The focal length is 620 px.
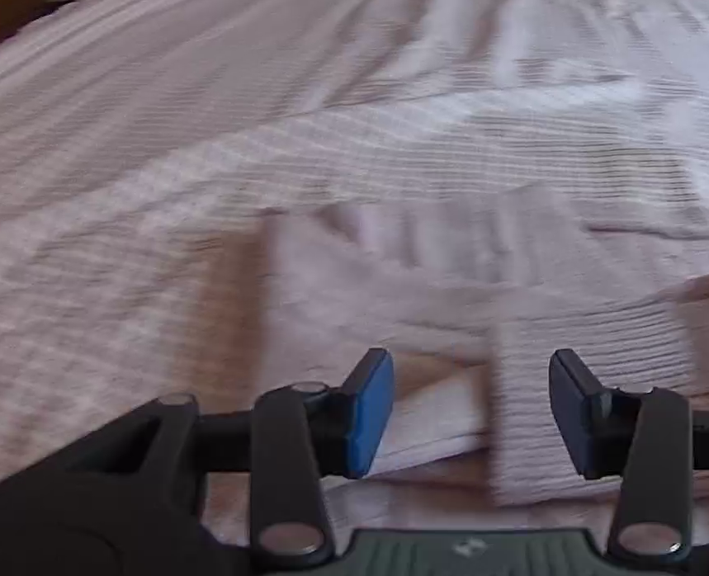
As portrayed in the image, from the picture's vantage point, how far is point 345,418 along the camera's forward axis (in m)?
0.11

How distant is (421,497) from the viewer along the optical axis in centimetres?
22.3

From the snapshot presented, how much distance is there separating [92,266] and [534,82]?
1.339ft

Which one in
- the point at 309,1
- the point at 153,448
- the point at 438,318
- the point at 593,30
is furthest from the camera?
the point at 309,1

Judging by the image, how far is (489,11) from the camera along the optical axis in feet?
2.38

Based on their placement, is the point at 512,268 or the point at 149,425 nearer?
the point at 149,425

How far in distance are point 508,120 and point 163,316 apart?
30.3 centimetres

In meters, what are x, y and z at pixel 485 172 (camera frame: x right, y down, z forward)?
(0.089, -0.079, 0.409)

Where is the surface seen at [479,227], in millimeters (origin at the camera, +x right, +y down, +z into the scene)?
(72, -35, 347)

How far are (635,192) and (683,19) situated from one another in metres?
0.59

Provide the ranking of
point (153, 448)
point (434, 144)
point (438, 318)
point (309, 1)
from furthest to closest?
point (309, 1) > point (434, 144) > point (438, 318) > point (153, 448)

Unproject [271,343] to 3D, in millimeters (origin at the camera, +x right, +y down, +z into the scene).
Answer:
(-35, 24, 260)

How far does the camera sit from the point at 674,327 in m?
0.23

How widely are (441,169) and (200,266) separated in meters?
0.18

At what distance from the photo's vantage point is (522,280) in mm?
312

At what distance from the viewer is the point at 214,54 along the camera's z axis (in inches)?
24.57

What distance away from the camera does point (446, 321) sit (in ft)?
0.94

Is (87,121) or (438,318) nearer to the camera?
(438,318)

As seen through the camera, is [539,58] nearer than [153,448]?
No

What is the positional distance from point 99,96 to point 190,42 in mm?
167

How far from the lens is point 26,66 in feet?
1.97

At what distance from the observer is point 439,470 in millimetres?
227

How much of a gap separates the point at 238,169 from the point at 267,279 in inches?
5.70
